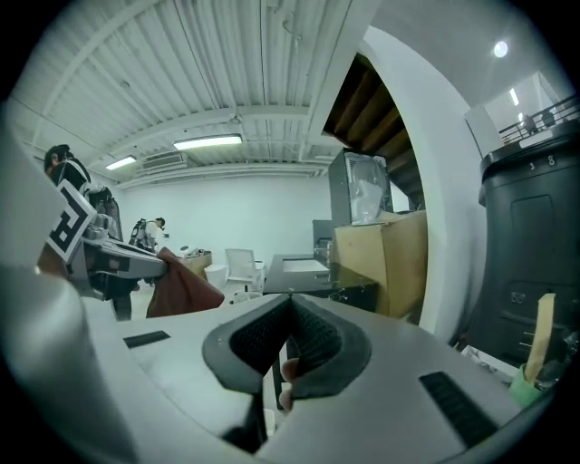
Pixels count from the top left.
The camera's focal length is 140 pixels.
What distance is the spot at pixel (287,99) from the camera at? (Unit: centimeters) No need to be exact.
The spot at pixel (287,99) sits about 149 centimeters away.
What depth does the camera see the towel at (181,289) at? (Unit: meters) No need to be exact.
0.18 meters.
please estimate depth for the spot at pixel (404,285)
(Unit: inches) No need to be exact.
Close to 19 inches.
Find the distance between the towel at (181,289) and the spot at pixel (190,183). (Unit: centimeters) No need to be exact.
Best guess: 388 centimeters.
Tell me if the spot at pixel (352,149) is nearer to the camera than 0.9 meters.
No.
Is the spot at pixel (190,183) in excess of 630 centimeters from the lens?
No.
